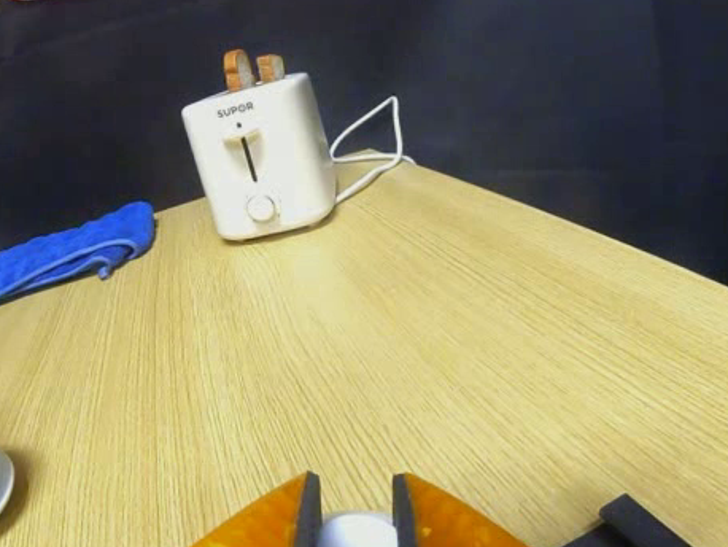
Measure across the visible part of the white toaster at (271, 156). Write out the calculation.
Actual size: about 14.6 cm
Edge pixels: (198, 177), (325, 141)
Size in pixels = sqrt((325 - 198)^2 + (177 - 141)^2) = 132 px
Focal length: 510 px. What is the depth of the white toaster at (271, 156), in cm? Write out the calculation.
Distance from the camera = focal length * actual size / size in pixels = 510 * 14.6 / 132 = 56.4 cm
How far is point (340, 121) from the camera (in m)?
0.833
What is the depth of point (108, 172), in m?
0.724
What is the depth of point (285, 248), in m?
0.512
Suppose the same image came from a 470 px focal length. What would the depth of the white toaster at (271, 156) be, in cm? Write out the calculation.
Distance from the camera = focal length * actual size / size in pixels = 470 * 14.6 / 132 = 52.0 cm
